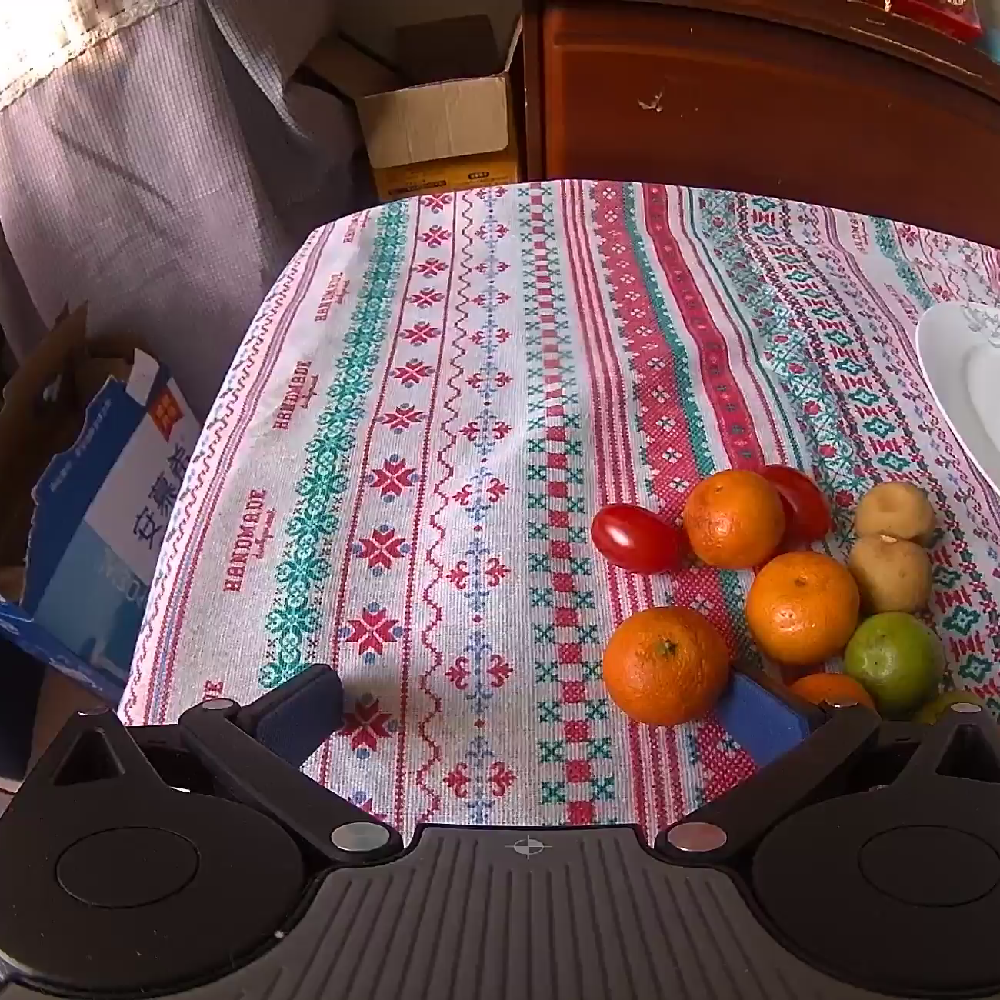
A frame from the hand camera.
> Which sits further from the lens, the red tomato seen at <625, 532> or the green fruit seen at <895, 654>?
red tomato
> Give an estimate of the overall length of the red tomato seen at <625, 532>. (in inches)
1.2
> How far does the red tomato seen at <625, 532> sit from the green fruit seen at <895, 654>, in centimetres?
8.6
